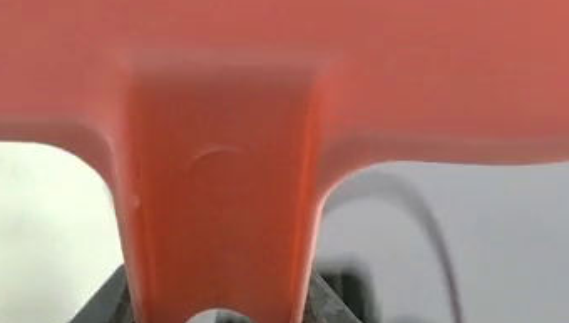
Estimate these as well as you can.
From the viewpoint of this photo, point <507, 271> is 0.812 meters away.
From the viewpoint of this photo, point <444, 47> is 0.091 meters away.
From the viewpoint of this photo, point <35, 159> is 0.827 meters away.
